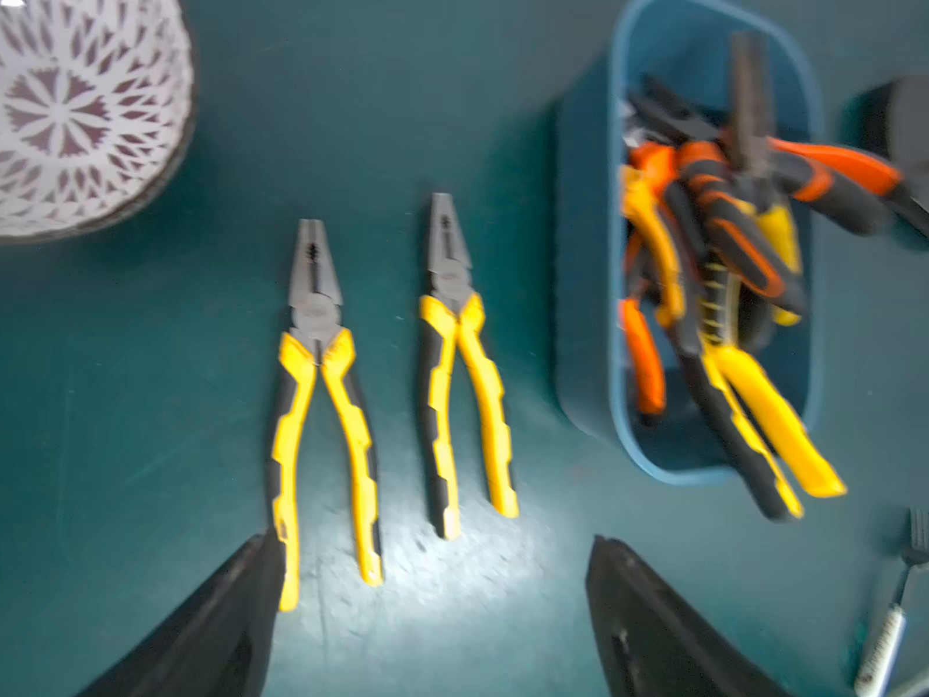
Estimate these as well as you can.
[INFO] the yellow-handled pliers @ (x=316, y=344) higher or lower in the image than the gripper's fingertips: Higher.
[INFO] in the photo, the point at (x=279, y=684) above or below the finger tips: Below.
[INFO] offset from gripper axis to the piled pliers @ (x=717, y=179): Right by 15 centimetres, up by 6 centimetres.
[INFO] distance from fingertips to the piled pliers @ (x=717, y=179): 23 centimetres.
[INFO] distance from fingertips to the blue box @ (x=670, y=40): 29 centimetres.
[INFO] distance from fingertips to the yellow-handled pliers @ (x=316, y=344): 12 centimetres.
